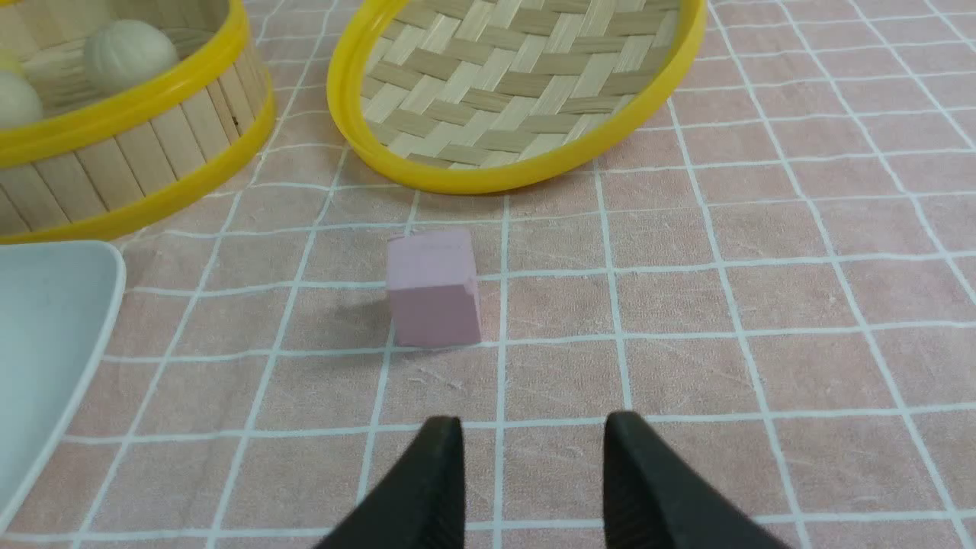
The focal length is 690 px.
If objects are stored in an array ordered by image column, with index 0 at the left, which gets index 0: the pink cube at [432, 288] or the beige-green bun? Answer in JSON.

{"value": "the beige-green bun"}

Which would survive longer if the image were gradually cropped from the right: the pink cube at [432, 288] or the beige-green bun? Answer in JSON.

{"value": "the beige-green bun"}

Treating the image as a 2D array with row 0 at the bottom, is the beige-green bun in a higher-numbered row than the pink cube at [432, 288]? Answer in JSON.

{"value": "yes"}

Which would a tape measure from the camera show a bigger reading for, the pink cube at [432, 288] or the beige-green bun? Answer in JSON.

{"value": "the beige-green bun"}

